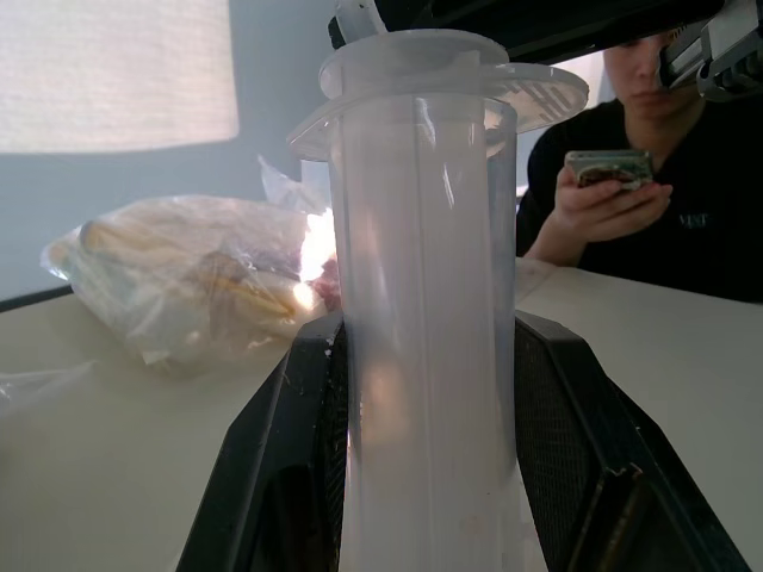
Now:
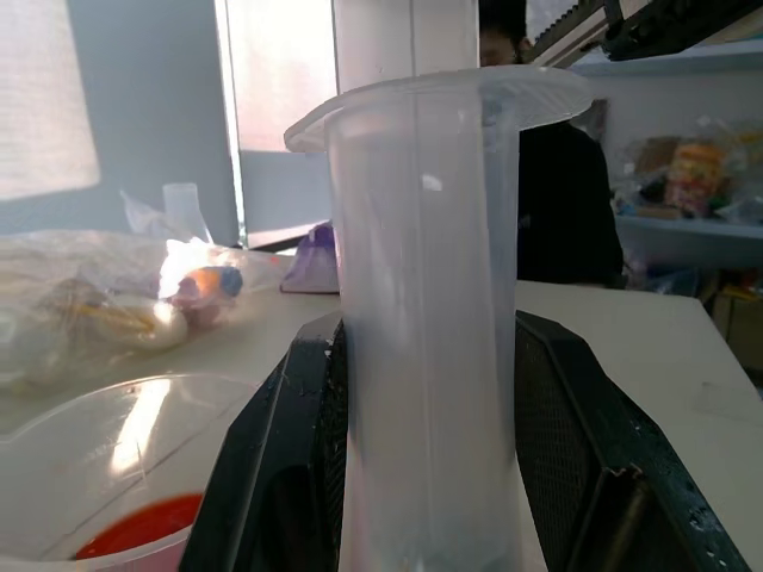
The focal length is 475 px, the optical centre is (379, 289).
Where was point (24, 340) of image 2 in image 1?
[169, 316]
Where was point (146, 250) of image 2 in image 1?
[287, 225]
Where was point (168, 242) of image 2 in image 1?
[309, 217]
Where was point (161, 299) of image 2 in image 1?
[303, 282]
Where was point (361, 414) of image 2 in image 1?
moved
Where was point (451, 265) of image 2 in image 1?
moved
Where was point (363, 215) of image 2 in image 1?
moved
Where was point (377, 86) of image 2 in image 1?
moved
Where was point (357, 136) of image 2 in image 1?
moved
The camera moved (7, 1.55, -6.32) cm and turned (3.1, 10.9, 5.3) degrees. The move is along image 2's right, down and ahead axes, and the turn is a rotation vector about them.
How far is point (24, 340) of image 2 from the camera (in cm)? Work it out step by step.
Match in image 1: (169, 316)
Lens distortion: small
With the camera's turn undone = (169, 316) rotated by (-3.1, -10.9, -5.3) degrees = (53, 373)
Disparity in y = 373 - 340 = 33 px
Pixels from centre = 373 - 289 = 84 px
Depth = (focal length × move down - pixels from centre × move ahead) / disparity = (475 × 1.55 - 84 × (-6.32)) / 33 = (736.25 - (-530.88)) / 33 = 1267.13 / 33 = 38.4 cm
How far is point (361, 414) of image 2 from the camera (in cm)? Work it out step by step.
Match in image 1: it moved, so can't triangulate
Depth ≈ 9.1 cm
